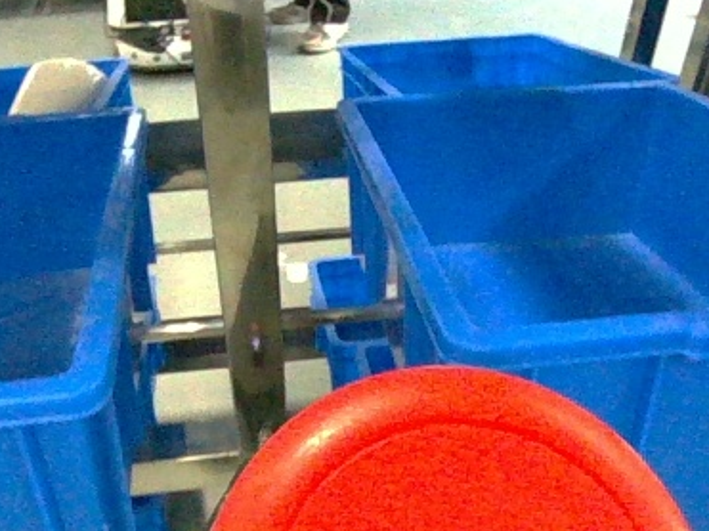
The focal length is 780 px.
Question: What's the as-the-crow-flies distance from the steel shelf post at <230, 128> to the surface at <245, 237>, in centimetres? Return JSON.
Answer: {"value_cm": 7.1}

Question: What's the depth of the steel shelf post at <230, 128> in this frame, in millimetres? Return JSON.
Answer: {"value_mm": 436}

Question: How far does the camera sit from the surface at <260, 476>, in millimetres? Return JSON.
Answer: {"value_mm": 65}

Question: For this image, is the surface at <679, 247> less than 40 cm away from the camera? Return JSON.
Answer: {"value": false}

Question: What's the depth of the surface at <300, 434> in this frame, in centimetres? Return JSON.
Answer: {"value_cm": 6.5}

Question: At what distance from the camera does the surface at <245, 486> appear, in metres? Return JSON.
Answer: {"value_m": 0.065}

